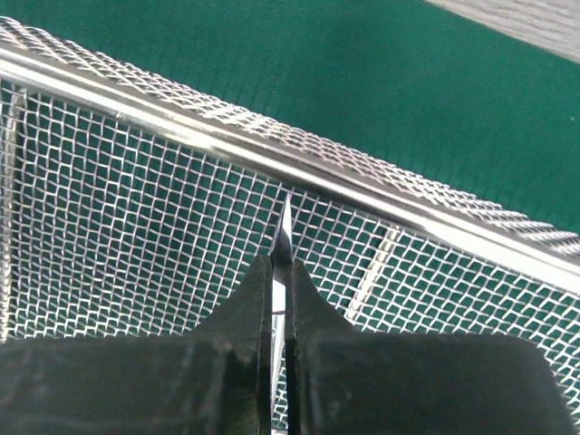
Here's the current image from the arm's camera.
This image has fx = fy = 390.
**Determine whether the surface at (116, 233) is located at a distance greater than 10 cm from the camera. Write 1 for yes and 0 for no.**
1

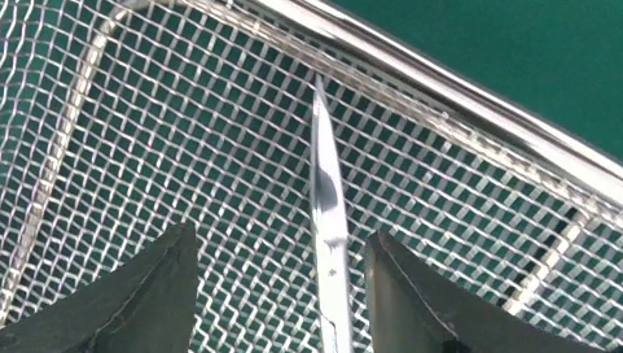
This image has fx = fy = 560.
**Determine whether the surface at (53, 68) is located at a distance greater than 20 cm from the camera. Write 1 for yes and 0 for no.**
0

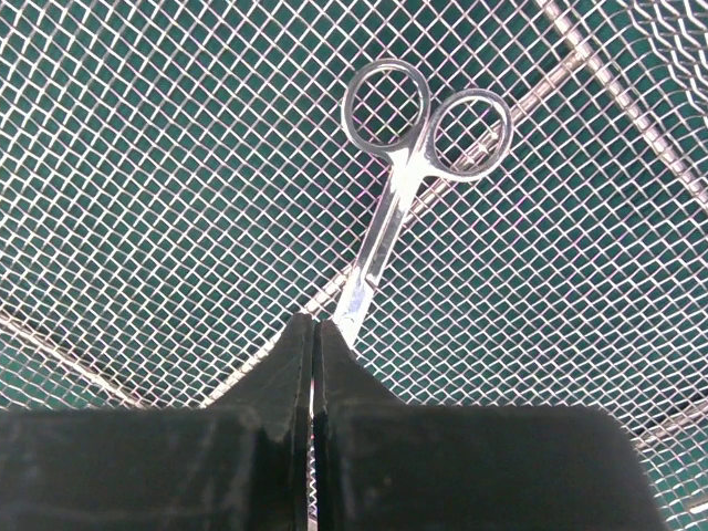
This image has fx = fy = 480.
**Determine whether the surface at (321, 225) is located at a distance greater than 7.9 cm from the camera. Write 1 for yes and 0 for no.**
1

